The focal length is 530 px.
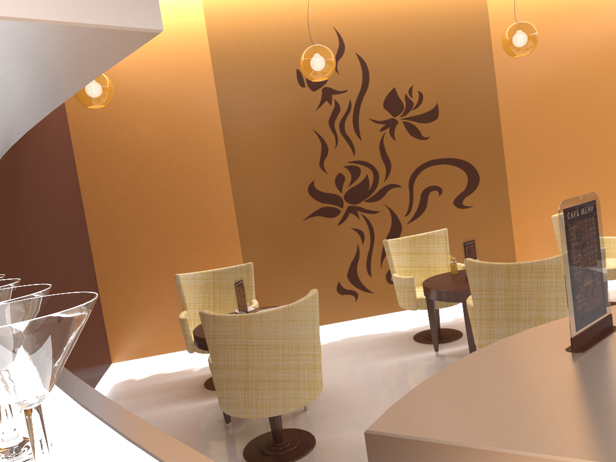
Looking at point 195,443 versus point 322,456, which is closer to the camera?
point 322,456

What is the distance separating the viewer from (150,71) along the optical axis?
5.48 meters

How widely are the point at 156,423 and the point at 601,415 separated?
3.69 metres

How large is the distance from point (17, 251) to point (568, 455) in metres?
3.45

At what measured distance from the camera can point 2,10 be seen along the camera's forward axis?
37 cm

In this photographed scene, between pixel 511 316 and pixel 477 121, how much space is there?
3187mm

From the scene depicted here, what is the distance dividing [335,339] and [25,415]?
5.31 m

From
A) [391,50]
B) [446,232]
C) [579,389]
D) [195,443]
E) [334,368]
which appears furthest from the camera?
[391,50]

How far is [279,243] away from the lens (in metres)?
5.78

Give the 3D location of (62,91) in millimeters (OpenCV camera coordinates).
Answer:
(-274, -156, 596)

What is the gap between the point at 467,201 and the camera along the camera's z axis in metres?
6.04

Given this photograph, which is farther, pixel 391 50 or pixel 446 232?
pixel 391 50

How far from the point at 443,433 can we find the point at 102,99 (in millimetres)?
3820

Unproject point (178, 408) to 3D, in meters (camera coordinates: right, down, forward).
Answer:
(-1.06, 1.46, 4.38)

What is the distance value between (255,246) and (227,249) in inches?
11.6

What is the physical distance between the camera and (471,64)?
5942 millimetres

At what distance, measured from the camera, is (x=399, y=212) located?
19.5 feet

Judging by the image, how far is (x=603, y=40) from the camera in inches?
242

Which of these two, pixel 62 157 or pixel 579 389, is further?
pixel 62 157

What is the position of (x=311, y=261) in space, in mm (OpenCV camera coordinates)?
(43, 332, 5838)

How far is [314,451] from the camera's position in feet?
11.0

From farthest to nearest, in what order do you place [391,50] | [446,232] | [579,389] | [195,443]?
1. [391,50]
2. [446,232]
3. [195,443]
4. [579,389]

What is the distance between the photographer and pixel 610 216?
6.30 metres
